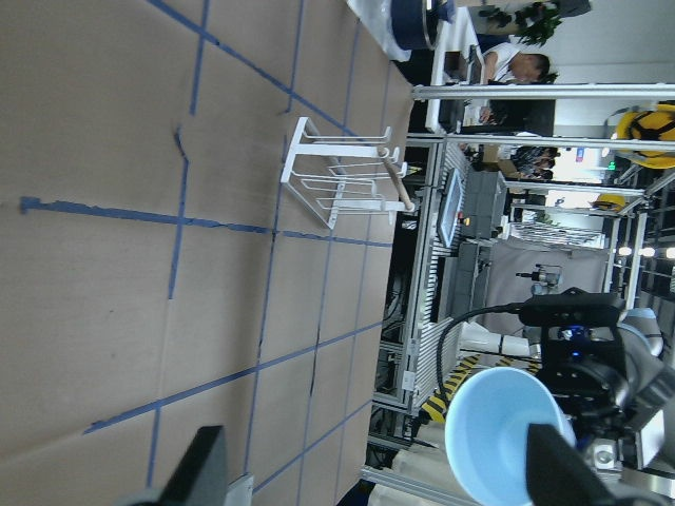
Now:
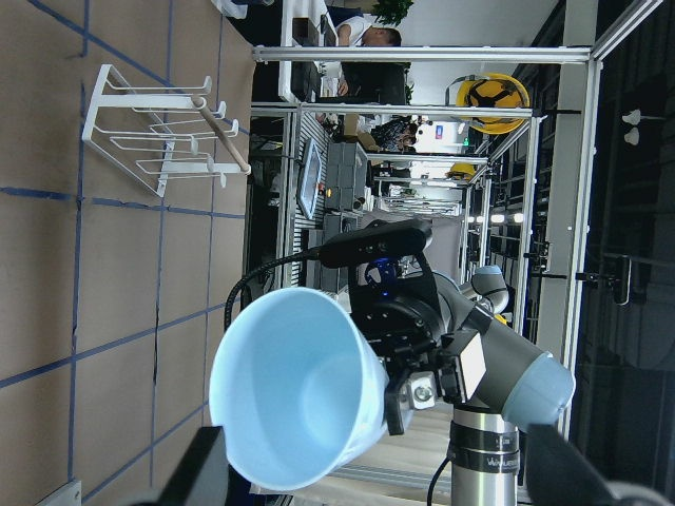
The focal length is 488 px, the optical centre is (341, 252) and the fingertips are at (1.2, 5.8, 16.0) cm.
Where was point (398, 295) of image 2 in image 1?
[588, 357]
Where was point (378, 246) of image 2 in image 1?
[573, 314]
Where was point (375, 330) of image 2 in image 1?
[564, 387]
